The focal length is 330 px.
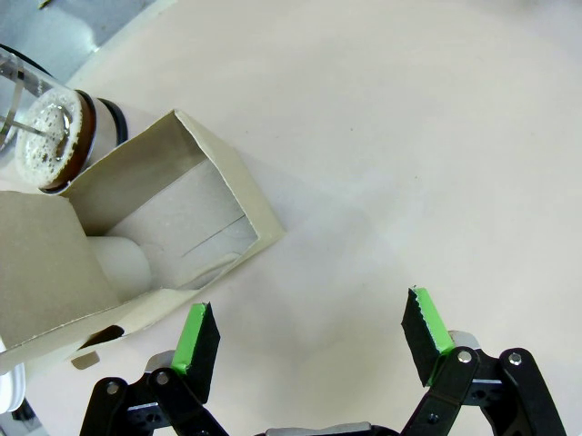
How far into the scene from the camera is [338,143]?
0.779 ft

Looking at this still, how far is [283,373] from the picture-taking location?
0.761 ft

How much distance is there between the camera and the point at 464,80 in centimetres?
22.6

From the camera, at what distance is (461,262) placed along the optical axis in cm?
22.0

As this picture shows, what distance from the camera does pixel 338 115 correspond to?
23.9 cm

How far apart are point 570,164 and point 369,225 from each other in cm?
19.4

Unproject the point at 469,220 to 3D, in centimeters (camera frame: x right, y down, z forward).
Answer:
(13.2, -0.2, 22.1)

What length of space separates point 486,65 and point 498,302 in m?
0.195

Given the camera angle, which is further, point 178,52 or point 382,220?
point 178,52

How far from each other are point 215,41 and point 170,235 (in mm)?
174

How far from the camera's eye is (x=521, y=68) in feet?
0.719

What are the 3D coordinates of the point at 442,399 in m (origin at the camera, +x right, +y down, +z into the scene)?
(0.040, 0.046, 0.072)

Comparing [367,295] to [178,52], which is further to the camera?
[178,52]

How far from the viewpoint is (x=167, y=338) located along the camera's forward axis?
9.69 inches

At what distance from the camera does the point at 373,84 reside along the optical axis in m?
0.237

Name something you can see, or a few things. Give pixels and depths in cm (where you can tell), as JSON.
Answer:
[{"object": "drink", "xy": [55, 135]}, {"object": "carrier", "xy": [137, 177], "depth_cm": 21.1}]

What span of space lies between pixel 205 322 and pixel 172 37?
27.0cm
